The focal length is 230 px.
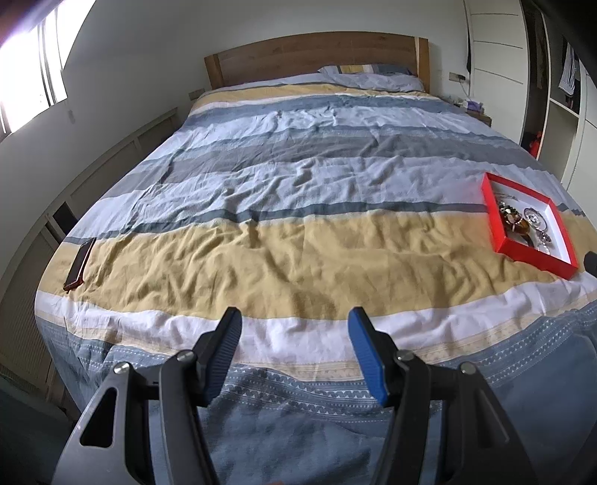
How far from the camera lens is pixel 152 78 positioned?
121.7cm

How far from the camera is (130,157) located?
123.8cm

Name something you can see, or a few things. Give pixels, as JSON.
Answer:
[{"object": "dark red phone", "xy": [80, 263]}]

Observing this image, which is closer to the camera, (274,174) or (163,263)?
(163,263)

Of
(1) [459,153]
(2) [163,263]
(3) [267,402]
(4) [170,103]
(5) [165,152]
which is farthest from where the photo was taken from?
(4) [170,103]

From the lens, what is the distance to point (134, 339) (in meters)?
0.23

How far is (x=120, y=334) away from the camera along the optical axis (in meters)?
0.24

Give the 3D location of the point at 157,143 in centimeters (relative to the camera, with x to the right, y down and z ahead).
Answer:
(-116.0, -90.4, 152.1)

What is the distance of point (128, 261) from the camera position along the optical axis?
0.34 metres

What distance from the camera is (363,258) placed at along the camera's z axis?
0.27 m

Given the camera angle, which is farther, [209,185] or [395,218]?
[209,185]

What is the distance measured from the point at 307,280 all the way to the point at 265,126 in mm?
679

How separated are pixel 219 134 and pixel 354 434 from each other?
0.94m

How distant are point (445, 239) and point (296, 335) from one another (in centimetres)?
24.5

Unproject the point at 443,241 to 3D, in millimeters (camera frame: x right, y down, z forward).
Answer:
(211, -14, 278)

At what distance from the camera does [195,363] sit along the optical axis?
0.07m

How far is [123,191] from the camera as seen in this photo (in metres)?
0.57

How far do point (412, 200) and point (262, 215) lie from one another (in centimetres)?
25.5
